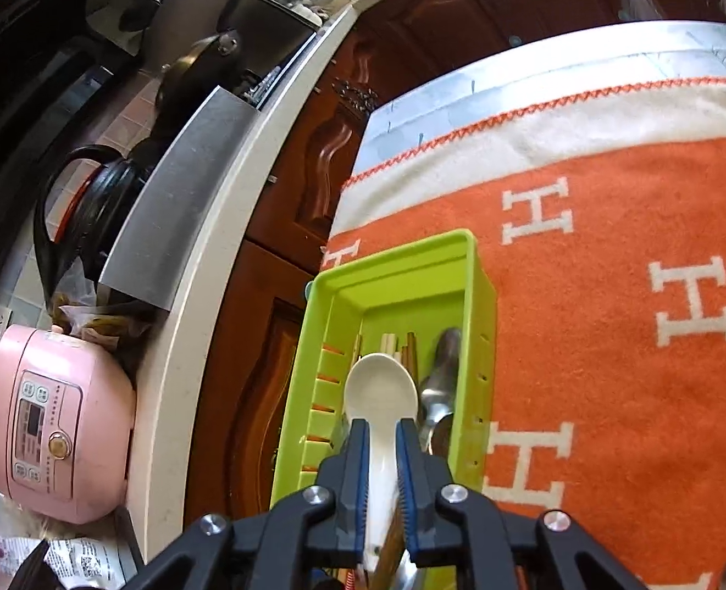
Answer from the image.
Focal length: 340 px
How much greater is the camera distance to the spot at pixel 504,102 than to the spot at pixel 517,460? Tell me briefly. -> Looks like 0.11 meters.
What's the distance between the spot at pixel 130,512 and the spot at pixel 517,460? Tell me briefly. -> 0.38 meters or so.
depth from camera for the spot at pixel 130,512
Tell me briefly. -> Looks like 0.24 meters.
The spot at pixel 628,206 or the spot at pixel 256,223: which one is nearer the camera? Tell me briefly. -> The nearer one is the spot at pixel 628,206.
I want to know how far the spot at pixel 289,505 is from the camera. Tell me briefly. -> Roughly 0.07 meters.
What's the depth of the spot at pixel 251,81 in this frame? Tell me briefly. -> It's 0.64 meters away.
